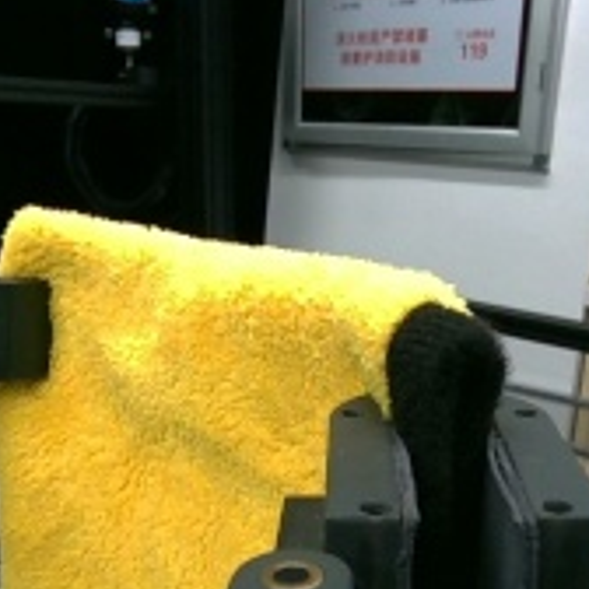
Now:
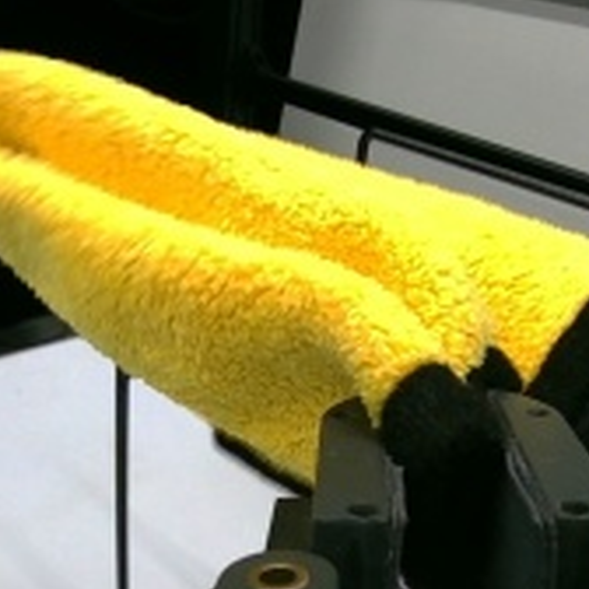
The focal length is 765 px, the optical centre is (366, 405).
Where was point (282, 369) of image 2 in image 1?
moved
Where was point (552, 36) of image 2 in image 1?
[496, 198]
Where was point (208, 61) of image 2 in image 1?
hidden
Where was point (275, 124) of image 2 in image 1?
hidden
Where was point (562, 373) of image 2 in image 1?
out of view
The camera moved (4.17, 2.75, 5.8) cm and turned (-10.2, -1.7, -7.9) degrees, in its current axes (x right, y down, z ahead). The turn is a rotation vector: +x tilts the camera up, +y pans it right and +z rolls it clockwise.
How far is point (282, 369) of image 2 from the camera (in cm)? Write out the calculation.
Same point in image 1: it moved, so can't triangulate
Depth ≈ 11.7 cm
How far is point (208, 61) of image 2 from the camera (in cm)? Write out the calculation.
Same point in image 1: hidden, so can't triangulate
Depth ≈ 145.6 cm
